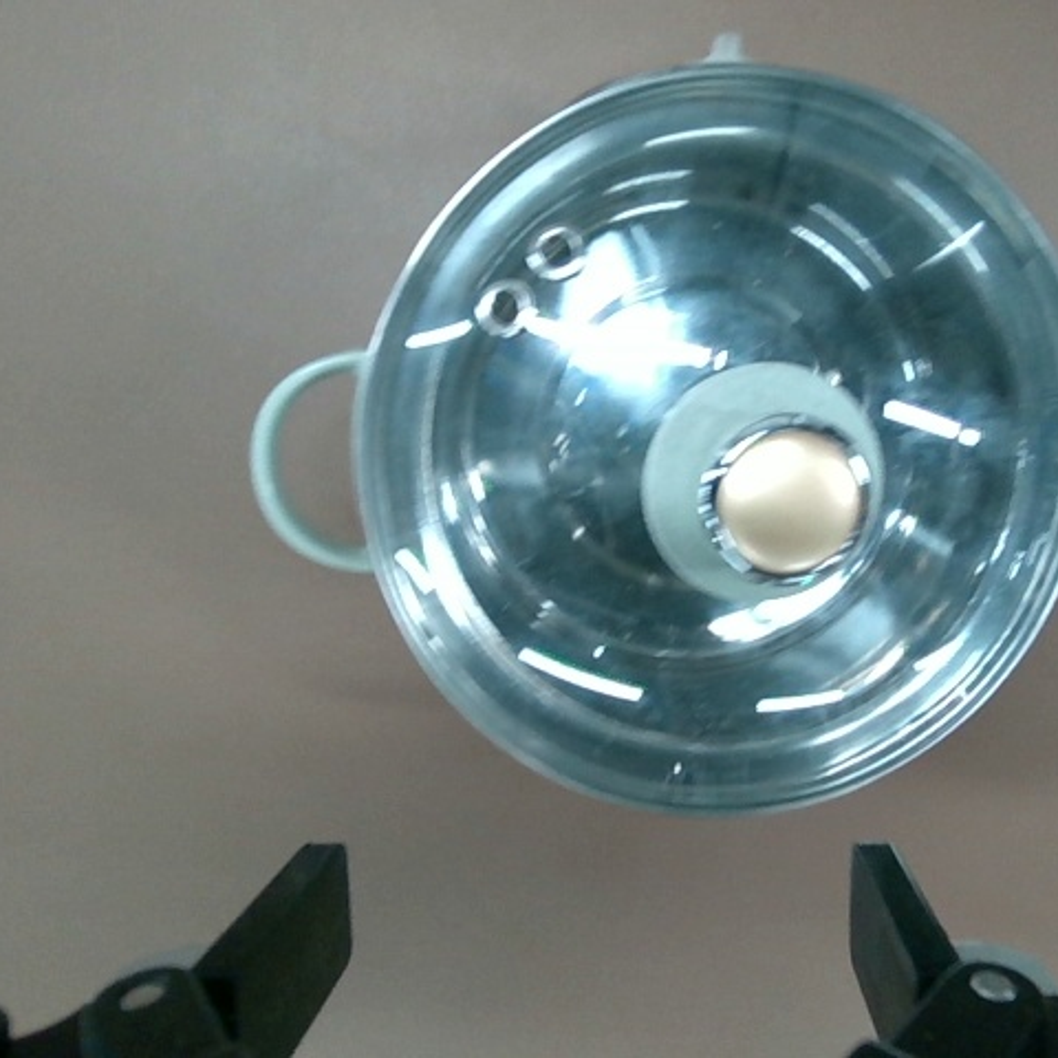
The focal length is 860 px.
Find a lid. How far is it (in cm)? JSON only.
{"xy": [724, 441], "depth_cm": 23.0}
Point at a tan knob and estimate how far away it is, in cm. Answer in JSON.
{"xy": [787, 494], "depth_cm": 22.1}
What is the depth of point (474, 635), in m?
0.29
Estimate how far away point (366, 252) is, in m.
0.37
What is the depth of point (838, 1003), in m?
0.48
